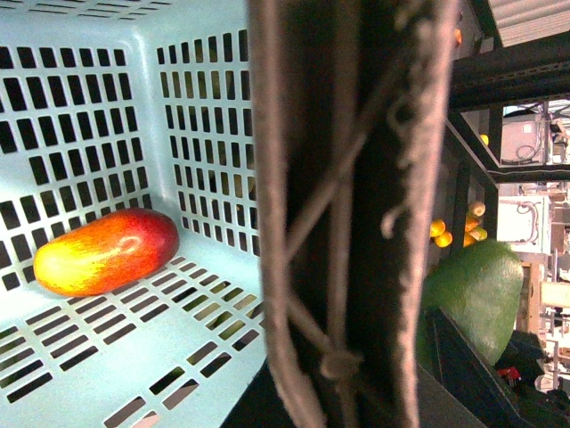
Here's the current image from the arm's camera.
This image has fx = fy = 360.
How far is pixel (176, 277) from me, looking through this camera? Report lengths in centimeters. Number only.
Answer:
31.8
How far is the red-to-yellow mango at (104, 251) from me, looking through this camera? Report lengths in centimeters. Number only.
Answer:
27.3
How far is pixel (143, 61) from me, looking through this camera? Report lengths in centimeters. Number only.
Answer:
29.4
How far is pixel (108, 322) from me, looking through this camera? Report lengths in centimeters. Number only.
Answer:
27.1
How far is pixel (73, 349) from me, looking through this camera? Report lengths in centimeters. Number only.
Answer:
24.6
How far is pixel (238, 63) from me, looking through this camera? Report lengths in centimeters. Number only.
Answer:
24.4
